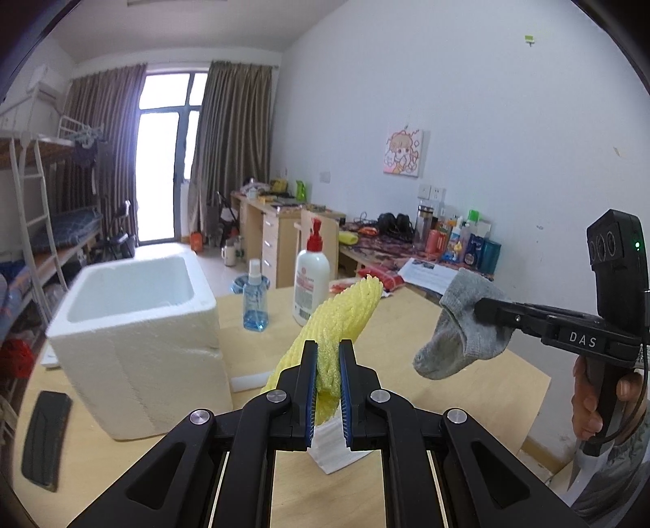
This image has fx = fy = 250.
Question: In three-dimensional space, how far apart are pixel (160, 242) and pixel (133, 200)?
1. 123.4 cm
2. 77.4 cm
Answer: 2

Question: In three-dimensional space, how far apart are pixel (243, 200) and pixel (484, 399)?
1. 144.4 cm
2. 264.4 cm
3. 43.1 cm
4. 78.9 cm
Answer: 2

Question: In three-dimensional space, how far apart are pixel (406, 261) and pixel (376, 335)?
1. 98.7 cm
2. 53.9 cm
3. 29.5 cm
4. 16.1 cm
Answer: 2

